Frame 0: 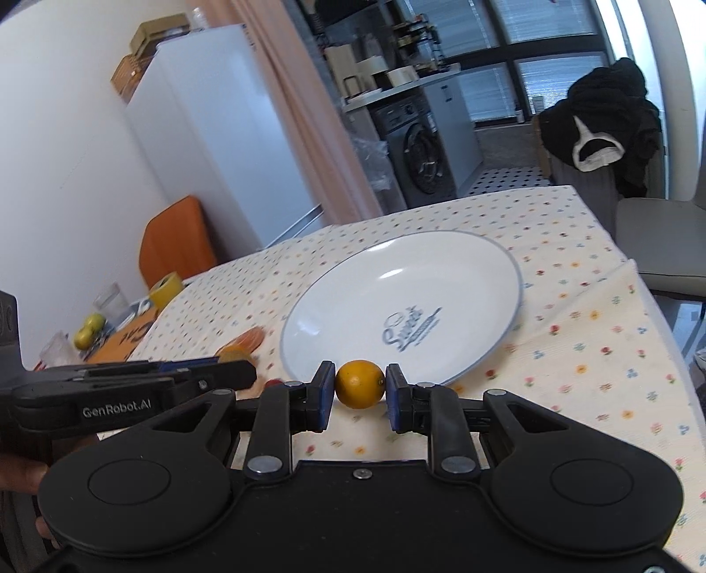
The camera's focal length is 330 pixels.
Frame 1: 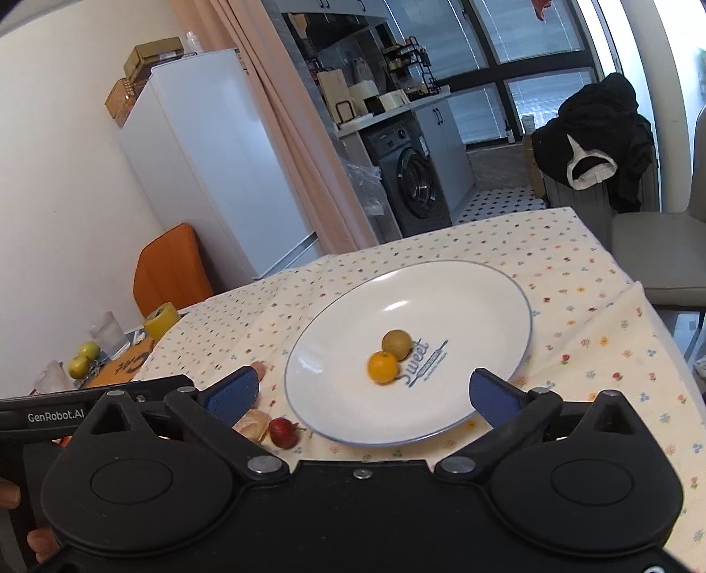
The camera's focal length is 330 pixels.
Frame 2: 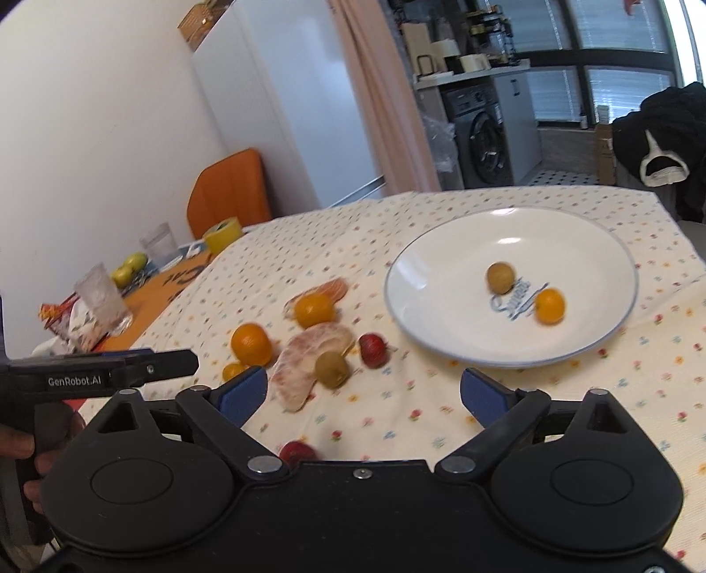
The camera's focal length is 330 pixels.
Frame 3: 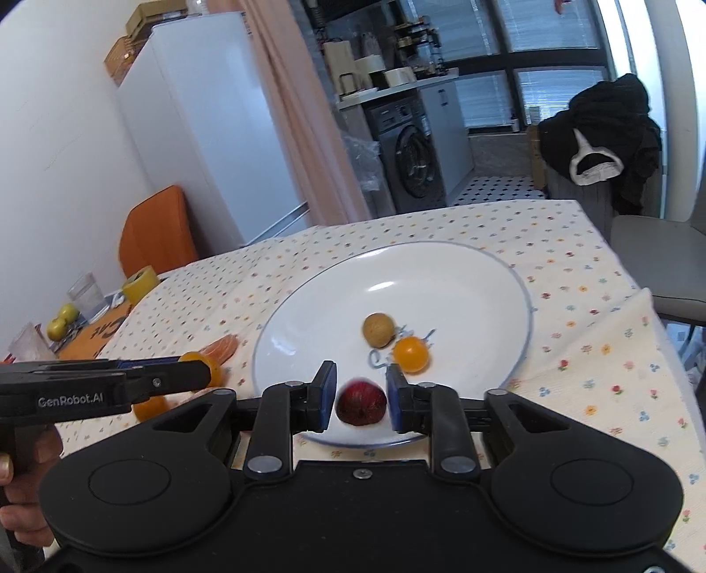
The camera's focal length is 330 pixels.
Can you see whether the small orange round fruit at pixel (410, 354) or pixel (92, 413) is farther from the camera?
the small orange round fruit at pixel (410, 354)
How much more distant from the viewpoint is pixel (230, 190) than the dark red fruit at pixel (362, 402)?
0.852 m
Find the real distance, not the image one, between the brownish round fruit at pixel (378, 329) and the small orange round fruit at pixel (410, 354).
0.039 m
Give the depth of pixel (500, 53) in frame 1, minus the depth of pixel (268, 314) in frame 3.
1.506 m
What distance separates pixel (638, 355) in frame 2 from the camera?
0.164 m
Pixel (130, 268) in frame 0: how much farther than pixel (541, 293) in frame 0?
0.931 m
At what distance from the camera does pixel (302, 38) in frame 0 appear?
1.041 m
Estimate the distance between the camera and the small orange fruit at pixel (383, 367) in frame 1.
0.259 m
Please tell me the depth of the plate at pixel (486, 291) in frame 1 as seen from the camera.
0.273 m
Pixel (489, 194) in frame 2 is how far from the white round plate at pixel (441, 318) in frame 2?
0.278 m
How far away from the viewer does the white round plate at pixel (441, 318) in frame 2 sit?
0.259 m
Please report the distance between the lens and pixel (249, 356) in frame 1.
0.393 m
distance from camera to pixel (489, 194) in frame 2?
0.446 m
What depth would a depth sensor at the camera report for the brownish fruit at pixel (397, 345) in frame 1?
0.271 m
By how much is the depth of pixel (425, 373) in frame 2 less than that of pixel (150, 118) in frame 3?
0.675 m
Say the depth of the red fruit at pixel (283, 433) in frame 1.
0.238 m
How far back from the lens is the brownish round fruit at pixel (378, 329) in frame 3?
0.248 m
